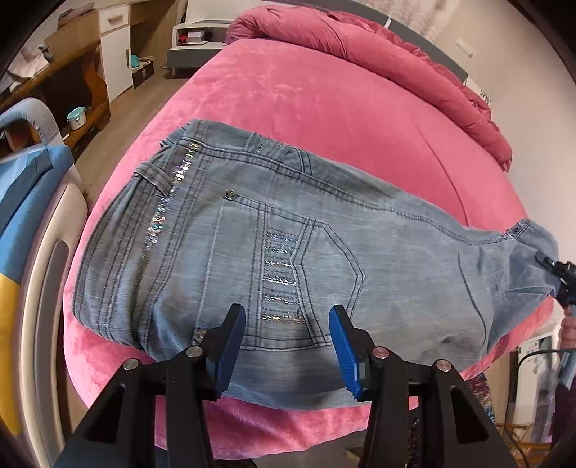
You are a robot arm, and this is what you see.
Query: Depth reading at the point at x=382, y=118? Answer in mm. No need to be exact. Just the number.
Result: 388
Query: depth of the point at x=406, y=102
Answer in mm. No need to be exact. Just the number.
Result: 534
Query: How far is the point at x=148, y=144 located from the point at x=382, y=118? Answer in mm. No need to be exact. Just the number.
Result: 447
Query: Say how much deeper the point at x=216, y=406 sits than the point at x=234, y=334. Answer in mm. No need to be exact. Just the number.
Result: 39
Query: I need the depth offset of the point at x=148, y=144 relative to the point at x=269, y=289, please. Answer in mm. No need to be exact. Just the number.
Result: 63
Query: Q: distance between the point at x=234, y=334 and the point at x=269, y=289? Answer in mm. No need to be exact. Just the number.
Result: 71
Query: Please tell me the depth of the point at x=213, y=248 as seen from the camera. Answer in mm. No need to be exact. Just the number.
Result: 162
